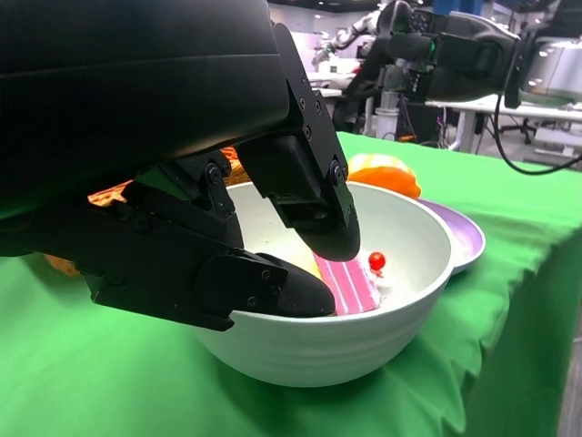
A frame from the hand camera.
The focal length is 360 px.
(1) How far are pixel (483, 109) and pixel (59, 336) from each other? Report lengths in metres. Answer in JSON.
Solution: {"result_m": 1.829}
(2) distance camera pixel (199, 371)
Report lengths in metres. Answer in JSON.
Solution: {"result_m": 0.252}
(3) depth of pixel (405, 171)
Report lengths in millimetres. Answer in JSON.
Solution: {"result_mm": 404}
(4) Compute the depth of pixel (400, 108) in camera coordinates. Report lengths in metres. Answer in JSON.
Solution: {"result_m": 2.877}
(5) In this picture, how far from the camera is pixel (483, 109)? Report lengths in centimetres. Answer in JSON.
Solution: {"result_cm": 164.8}
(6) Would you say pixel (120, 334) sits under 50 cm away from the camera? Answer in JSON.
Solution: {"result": true}
